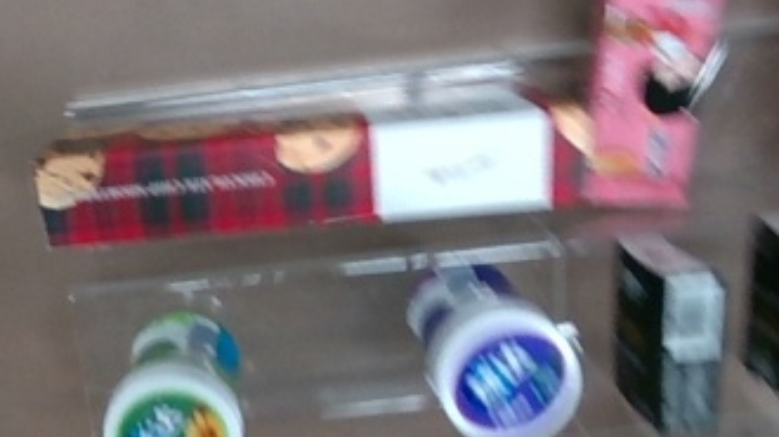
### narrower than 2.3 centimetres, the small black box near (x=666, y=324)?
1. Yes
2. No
2

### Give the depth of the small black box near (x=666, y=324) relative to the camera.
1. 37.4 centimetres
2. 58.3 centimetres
1

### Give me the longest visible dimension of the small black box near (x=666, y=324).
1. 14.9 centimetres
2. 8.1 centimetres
2

